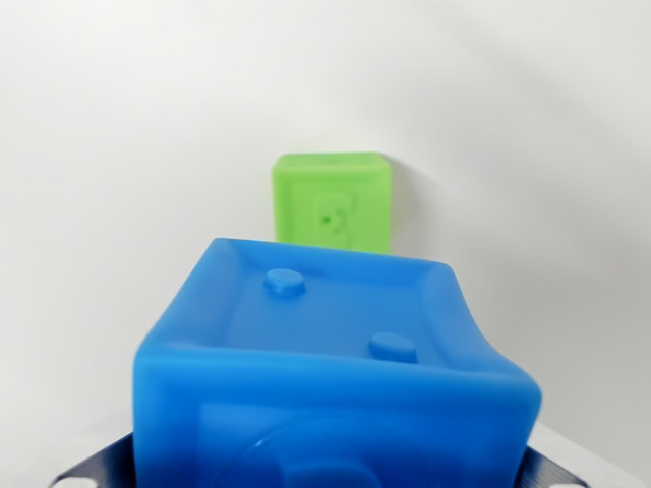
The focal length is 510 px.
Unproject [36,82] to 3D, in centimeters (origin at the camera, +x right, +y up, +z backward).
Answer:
(-15.4, 8.4, -26.8)

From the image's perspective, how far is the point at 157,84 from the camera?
26.9cm

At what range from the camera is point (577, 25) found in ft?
0.861

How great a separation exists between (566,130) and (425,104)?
0.252 ft

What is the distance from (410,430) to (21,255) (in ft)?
0.951

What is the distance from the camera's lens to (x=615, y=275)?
299 mm

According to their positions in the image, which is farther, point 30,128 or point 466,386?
point 30,128

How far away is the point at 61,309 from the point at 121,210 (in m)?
0.072

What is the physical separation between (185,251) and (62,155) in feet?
0.268

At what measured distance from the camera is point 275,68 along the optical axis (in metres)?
0.267

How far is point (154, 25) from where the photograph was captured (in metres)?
0.261

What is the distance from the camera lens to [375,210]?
23.7 cm

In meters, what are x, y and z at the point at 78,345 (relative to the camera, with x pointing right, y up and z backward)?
(-0.152, -0.059, -0.309)

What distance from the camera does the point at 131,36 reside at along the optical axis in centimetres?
26.2

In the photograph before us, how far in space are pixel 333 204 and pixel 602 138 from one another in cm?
15.5

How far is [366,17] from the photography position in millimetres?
261

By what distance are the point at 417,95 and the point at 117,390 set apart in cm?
24.8

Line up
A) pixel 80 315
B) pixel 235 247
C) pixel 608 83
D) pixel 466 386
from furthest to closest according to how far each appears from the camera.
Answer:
1. pixel 80 315
2. pixel 608 83
3. pixel 235 247
4. pixel 466 386

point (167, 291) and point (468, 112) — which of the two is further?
point (167, 291)

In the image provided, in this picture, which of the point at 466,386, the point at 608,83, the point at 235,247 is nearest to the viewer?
the point at 466,386

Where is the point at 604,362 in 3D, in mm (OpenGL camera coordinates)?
(164, -71, -314)

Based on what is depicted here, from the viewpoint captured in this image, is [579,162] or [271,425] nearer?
[271,425]

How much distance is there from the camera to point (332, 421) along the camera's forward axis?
0.071m
